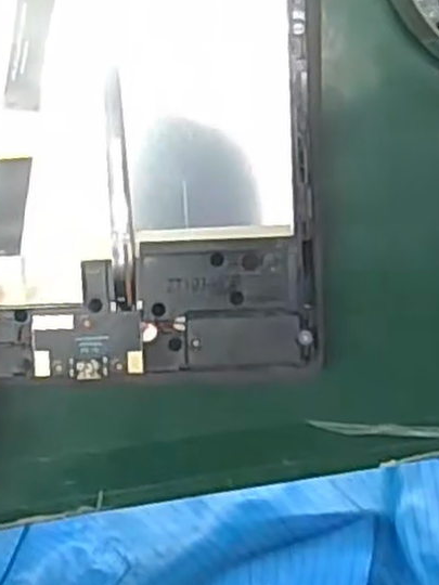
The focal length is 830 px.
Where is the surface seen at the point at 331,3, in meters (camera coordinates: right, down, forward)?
(0.040, -0.102, 0.291)

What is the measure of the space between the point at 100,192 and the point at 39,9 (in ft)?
0.211

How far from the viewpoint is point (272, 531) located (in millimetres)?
429

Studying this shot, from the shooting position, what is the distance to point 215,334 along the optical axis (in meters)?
0.284

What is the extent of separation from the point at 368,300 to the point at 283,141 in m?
0.075

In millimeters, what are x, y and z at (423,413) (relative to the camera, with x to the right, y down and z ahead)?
(72, 42, 326)

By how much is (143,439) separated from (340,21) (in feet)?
0.555

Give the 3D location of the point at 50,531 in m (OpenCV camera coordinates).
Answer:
(-0.088, 0.121, 0.442)

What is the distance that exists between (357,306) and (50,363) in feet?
0.375

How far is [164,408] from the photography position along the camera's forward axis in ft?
1.049

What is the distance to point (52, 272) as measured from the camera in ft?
0.902

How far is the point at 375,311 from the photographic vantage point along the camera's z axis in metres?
0.319

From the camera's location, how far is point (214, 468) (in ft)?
1.061

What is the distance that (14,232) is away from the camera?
273 millimetres

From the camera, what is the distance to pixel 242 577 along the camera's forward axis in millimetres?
355

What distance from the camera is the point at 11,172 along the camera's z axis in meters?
0.268

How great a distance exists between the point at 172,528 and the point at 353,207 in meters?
0.208

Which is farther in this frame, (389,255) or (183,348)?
(389,255)

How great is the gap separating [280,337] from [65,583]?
222 millimetres
